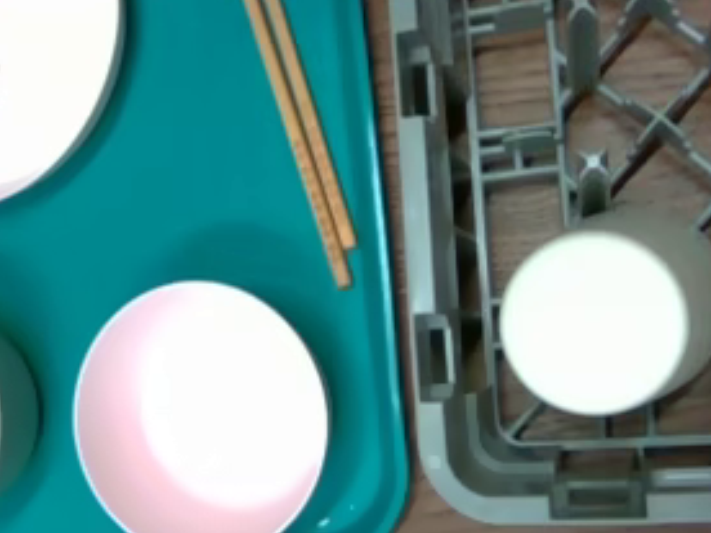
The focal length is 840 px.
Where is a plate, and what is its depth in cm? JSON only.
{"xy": [39, 9], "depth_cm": 43.4}
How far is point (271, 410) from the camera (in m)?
0.385
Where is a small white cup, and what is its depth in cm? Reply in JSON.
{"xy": [614, 315], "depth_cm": 24.5}
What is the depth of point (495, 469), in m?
0.295
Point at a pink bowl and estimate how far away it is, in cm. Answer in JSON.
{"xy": [202, 413], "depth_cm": 39.7}
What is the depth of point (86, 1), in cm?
42.2
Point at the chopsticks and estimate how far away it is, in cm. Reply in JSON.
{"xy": [279, 73], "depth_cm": 39.3}
